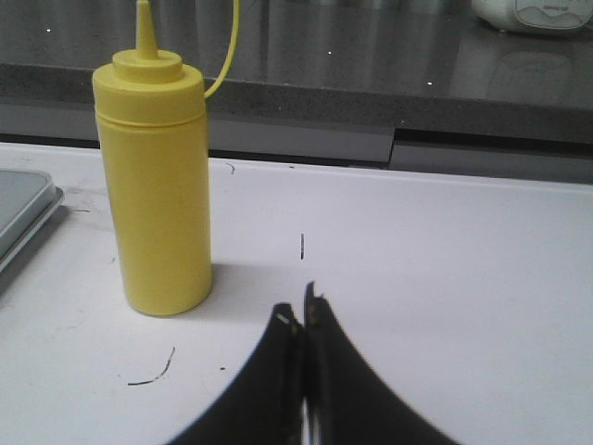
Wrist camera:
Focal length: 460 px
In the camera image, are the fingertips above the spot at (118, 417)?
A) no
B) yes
B
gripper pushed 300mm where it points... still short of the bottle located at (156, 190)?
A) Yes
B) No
B
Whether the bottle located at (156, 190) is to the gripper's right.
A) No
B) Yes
A
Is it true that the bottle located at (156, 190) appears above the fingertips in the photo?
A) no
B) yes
B
